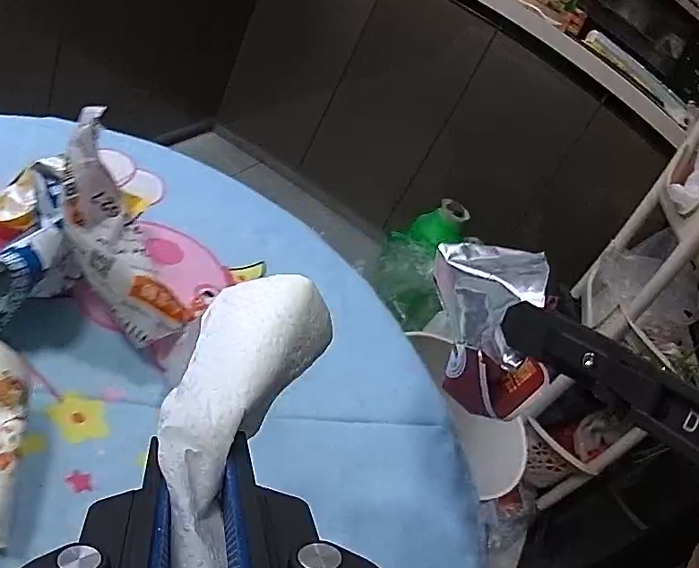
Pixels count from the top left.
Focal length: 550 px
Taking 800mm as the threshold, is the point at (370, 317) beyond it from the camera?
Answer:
no
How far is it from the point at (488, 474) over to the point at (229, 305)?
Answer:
511mm
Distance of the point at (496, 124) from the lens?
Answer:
1311mm
